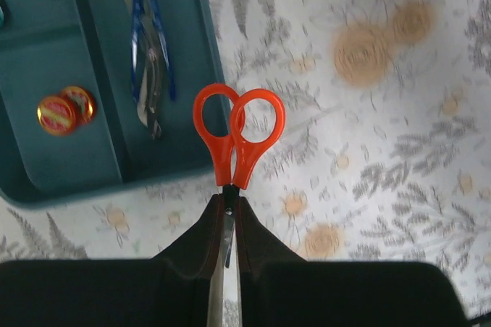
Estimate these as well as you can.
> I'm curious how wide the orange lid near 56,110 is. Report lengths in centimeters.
I'd estimate 2.6 cm.
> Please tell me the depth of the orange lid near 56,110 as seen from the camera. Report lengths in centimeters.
The depth is 19.9 cm.
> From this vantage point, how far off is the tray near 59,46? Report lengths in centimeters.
The depth is 20.9 cm.
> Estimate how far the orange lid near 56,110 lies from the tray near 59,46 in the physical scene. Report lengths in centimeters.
roughly 4.6 cm
